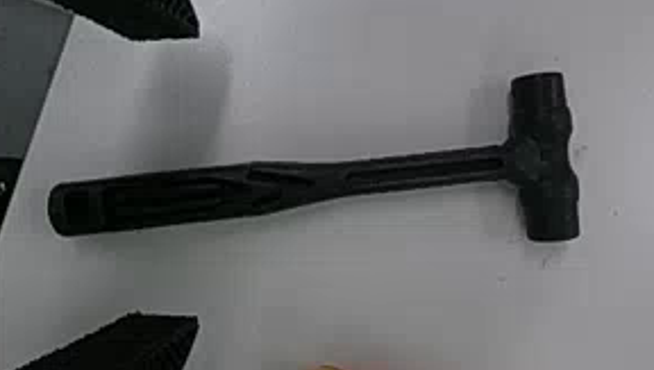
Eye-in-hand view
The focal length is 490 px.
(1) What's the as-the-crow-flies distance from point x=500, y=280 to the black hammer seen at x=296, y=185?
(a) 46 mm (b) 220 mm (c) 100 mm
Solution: c
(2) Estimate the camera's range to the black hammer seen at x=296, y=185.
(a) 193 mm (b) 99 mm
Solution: a
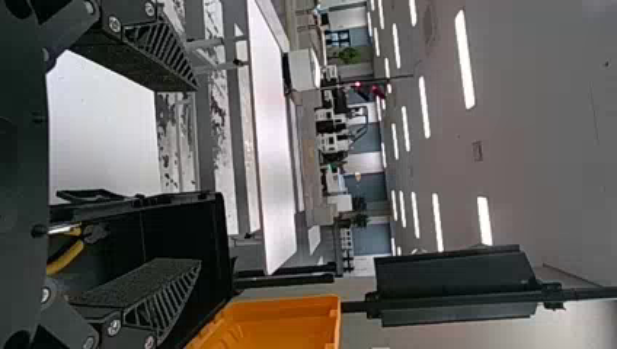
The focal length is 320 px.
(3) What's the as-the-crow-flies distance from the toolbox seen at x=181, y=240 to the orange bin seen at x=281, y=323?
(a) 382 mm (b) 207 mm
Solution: b
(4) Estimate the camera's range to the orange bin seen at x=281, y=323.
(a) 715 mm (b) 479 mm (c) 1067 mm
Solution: b
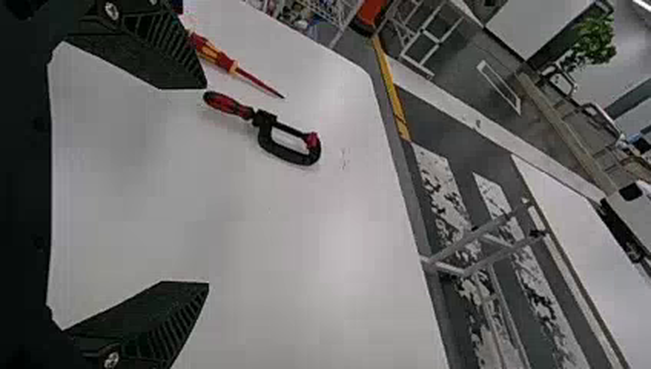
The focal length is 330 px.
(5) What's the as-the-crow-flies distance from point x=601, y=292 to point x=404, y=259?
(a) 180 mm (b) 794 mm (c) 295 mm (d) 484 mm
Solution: b
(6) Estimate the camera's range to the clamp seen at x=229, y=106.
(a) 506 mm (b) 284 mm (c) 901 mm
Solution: a
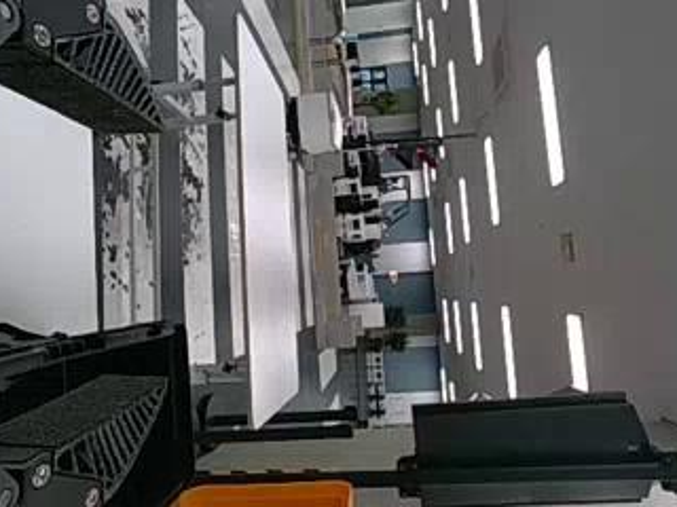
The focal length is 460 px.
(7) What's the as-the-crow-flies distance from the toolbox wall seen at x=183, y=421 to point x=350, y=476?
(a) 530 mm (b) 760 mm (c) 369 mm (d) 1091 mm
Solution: d
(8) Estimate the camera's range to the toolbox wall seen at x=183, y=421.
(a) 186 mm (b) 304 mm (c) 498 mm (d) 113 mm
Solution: c
